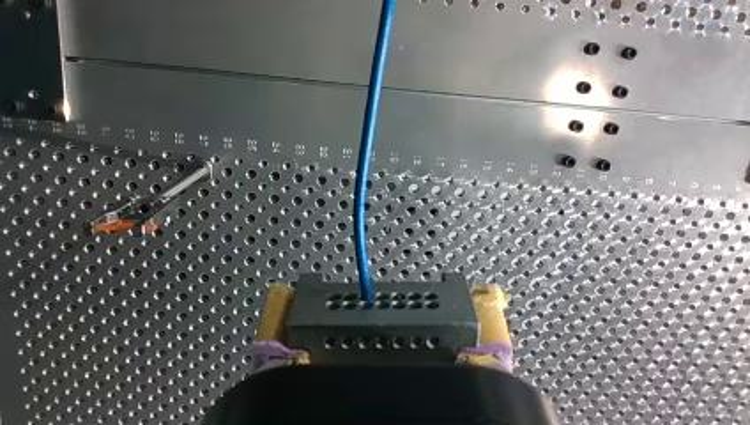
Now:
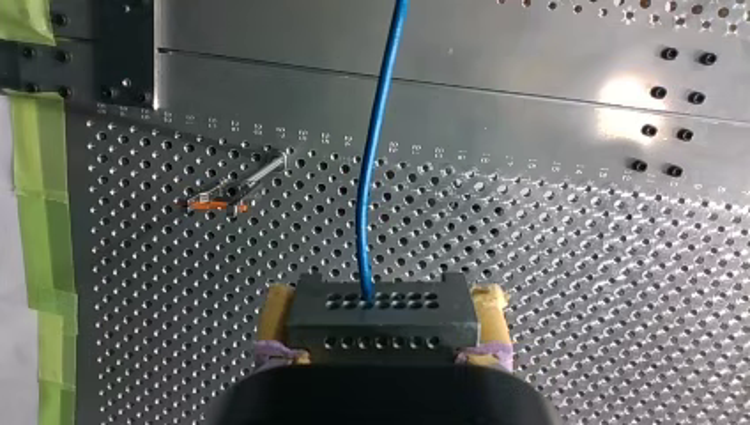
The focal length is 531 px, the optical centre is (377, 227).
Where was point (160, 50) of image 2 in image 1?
[68, 59]
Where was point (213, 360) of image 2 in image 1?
[148, 381]
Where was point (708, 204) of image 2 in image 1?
[637, 196]
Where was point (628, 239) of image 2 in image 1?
[562, 234]
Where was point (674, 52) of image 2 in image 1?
[596, 47]
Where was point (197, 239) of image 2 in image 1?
[121, 257]
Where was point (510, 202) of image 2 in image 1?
[444, 203]
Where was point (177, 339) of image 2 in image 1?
[109, 361]
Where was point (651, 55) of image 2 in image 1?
[576, 51]
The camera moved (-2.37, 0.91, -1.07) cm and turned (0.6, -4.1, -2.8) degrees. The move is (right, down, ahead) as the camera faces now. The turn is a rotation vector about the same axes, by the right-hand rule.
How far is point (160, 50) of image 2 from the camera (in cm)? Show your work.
In image 1: (68, 59)
Lens distortion: small
Without the rotation = (68, 59) rotated by (-0.6, 4.1, 2.8) degrees = (126, 58)
Shift in x = 126 - 160 = -34 px
Pixels from centre = 126 - 377 = -251 px
Depth = (focal length * move right - pixels from centre * move ahead) / shift = (531 * (-2.37) - (-251) * (-1.07)) / (-34) = (-1258.47 - 268.57) / (-34) = -1527.04 / (-34) = 44.9 cm
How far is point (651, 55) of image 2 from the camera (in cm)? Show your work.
In image 1: (576, 51)
Lens distortion: small
Without the rotation = (576, 51) rotated by (-0.6, 4.1, 2.8) degrees = (628, 63)
Shift in x = 628 - 651 = -23 px
Pixels from centre = 628 - 377 = 251 px
Depth = (focal length * move right - pixels from centre * move ahead) / shift = (531 * (-2.37) - 251 * (-1.07)) / (-23) = (-1258.47 - (-268.57)) / (-23) = -989.9 / (-23) = 43.0 cm
